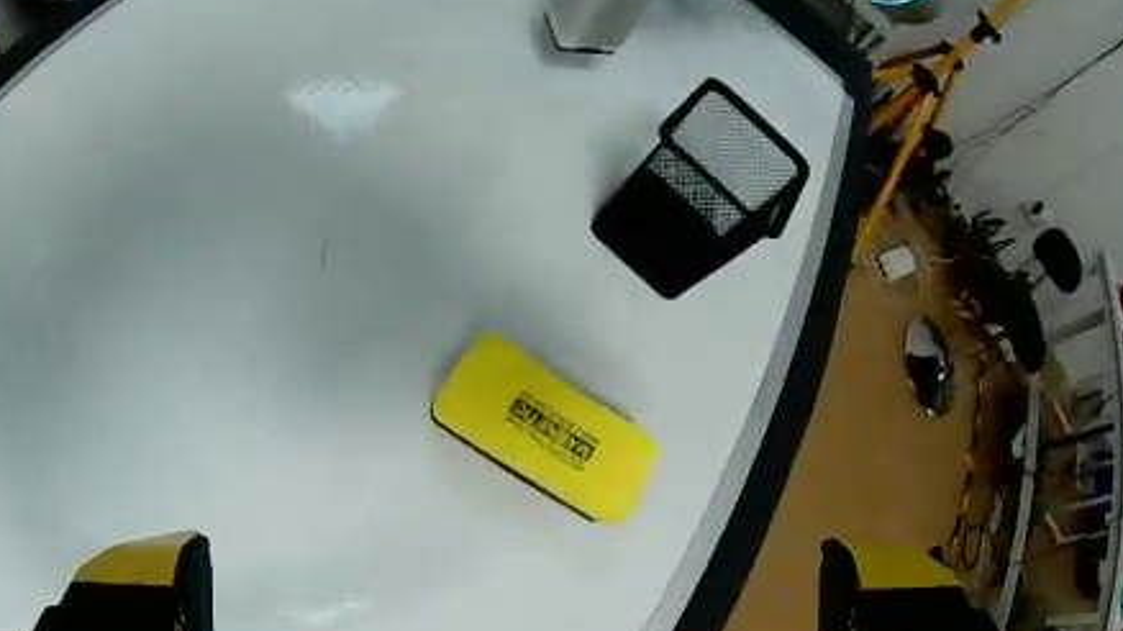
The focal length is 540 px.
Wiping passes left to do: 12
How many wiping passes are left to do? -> There are 12 wiping passes left to do.
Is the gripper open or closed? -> Open
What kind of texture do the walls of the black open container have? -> A mesh of small holes
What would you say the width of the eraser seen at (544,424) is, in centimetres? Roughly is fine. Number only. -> 5
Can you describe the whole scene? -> A yellow eraser with black printing and a black mesh container rest on a white surface with a dark edge, with part of a grey object at the top. Two yellow and black gripper fingers show at the bottom corners. To the right, beyond the edge, are a brown floor, a yellow stand and assorted clutter.
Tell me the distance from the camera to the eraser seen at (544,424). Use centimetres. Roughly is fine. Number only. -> 25
